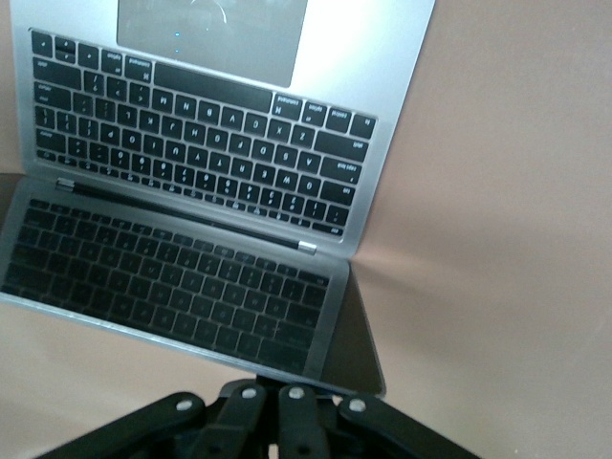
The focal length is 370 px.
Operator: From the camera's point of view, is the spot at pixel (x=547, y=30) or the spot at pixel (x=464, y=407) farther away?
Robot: The spot at pixel (x=464, y=407).
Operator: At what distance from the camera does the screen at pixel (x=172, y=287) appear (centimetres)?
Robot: 22.5 cm.
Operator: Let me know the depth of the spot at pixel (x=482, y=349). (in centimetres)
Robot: 34.8 cm.
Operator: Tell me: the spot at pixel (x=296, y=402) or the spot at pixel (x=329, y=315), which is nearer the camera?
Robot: The spot at pixel (x=296, y=402).
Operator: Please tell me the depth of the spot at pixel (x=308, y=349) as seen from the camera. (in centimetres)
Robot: 19.1 cm.
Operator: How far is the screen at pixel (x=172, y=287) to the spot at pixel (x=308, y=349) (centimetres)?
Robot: 9.3 cm.
